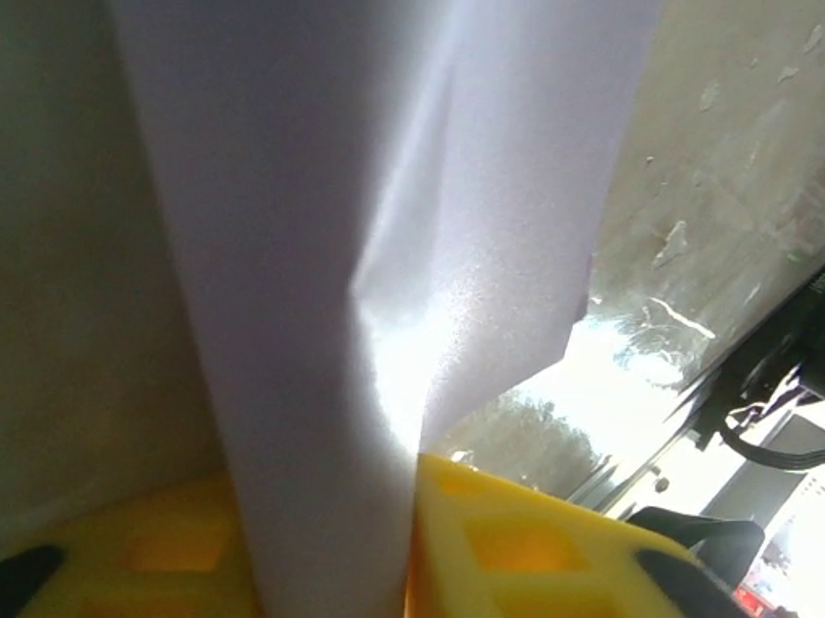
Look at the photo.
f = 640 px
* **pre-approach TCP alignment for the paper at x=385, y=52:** 0.4 cm right and 6.2 cm up
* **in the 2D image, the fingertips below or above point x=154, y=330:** below
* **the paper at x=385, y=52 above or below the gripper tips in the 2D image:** above
